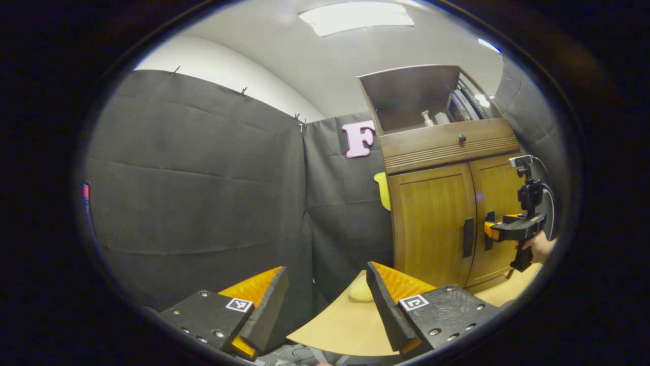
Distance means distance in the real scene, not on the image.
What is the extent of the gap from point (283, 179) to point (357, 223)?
18.46 inches

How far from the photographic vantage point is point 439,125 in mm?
354

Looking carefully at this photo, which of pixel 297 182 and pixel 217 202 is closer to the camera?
pixel 217 202

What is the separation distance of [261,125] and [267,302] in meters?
0.852

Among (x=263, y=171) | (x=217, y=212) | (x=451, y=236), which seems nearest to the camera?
(x=451, y=236)

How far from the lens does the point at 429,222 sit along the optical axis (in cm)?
34.2

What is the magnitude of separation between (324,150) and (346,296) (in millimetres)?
862

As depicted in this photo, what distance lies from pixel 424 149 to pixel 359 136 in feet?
1.797

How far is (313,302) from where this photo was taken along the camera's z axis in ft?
2.574

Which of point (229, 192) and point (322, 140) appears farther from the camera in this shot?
point (322, 140)

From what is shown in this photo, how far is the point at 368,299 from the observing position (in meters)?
0.418

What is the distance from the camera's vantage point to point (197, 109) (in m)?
0.447

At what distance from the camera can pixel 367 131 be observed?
0.858 metres

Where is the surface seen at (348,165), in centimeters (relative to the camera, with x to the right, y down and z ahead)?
(13.0, -12.3, 87.7)

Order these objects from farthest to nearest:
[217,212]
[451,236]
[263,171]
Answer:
[263,171] > [217,212] > [451,236]

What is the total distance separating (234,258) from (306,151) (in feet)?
2.577

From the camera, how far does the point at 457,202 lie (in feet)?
0.975

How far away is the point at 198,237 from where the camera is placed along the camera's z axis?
1.402 ft

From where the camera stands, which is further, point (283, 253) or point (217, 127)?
point (283, 253)

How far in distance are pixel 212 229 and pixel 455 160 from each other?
0.831m

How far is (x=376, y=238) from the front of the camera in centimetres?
76.2

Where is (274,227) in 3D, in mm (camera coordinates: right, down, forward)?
(-239, 229, 737)

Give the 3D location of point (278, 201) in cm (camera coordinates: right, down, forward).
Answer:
(-23.0, 9.0, 78.8)
